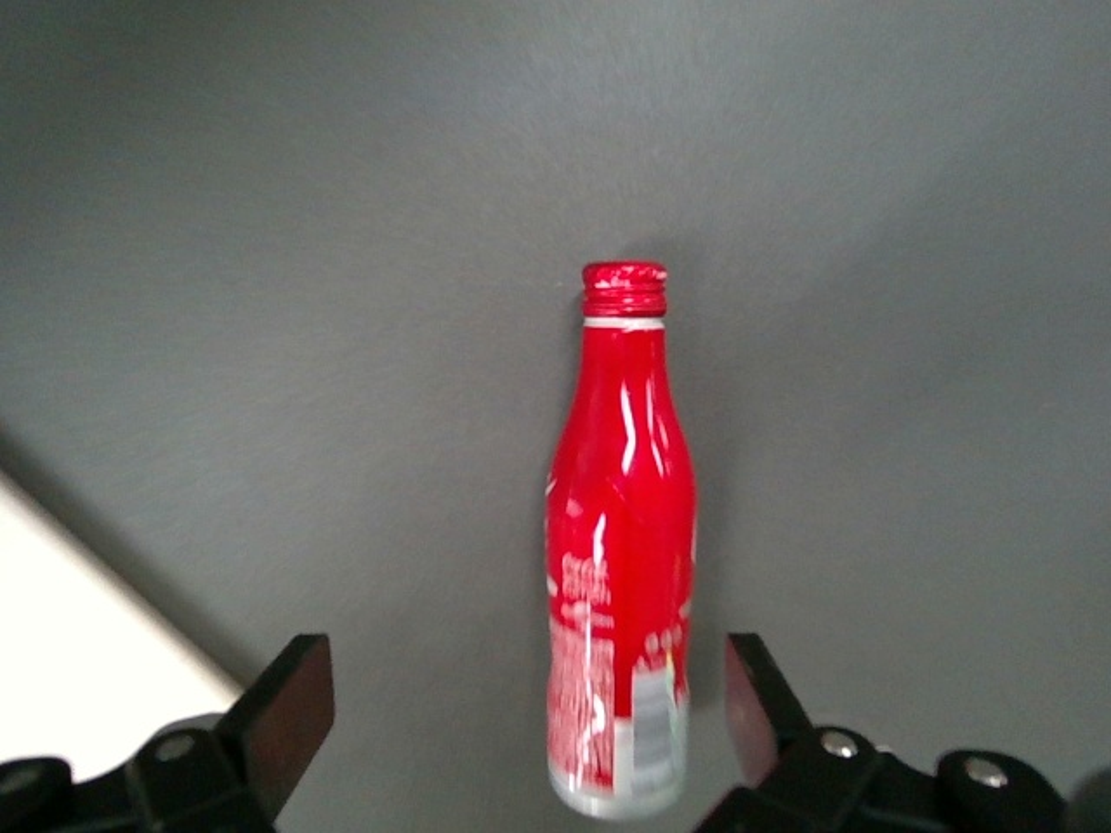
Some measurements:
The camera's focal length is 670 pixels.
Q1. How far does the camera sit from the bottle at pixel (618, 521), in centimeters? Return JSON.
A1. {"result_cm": 19.4}

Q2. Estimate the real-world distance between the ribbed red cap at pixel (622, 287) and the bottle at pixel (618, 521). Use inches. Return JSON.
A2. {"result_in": 2.7}

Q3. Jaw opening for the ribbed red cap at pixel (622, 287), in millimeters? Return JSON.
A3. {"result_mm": 24}

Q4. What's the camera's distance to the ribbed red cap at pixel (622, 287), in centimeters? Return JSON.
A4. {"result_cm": 20.1}

